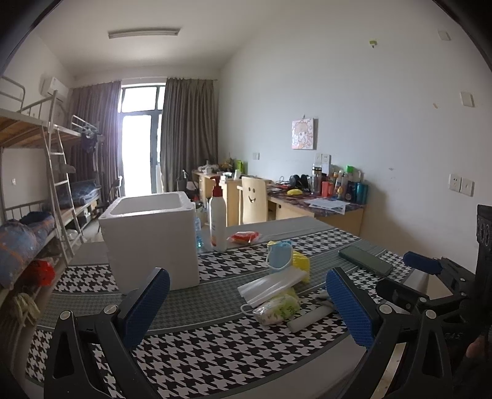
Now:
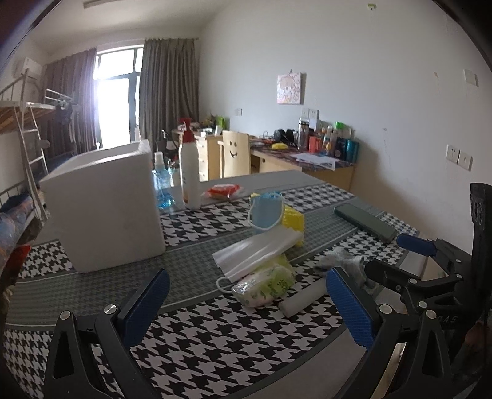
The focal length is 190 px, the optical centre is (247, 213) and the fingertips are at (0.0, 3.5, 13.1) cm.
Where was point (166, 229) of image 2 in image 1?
[199, 266]
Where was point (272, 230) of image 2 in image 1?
[284, 269]
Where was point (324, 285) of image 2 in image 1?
[323, 310]
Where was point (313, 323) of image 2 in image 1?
[313, 337]
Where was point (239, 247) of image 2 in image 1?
[258, 282]
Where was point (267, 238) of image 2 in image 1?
[280, 276]
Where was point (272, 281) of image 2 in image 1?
[282, 306]
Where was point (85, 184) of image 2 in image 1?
[142, 228]
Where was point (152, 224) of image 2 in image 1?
[192, 263]
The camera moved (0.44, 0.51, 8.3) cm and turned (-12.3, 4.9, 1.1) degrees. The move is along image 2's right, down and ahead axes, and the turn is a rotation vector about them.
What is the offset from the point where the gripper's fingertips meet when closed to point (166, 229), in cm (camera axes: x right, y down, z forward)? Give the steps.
Match in image 1: (199, 266)
Lens distortion: too large to triangulate
Estimated depth ≈ 31.0 cm
Right of the camera ≈ -14.0 cm
Down from the camera ≈ 2.7 cm
Offset = (right, down, depth) − fingertips = (-14.0, 2.7, 31.0) − (0.0, 3.5, 13.1) = (-14.0, -0.8, 17.9) cm
Between the fingers? no
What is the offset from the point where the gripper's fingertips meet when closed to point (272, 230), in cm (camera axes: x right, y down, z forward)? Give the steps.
Match in image 1: (284, 269)
Lens distortion: small
Without the rotation = (284, 269) rotated by (12.3, -4.9, -1.1) degrees = (267, 226)
Parallax in x = 267 − 272 = -5 px, too small to triangulate
Estimated depth ≈ 25.0 cm
Right of the camera = (x − centre x) × depth / focal length = (272 − 247) × 25.0 / 190 = 3.3 cm
Down from the camera = (y − centre y) × depth / focal length = (230 − 213) × 25.0 / 190 = 2.2 cm
Offset = (right, down, depth) − fingertips = (3.3, 2.2, 25.0) − (0.0, 3.5, 13.1) = (3.3, -1.3, 11.9) cm
Between the fingers? no
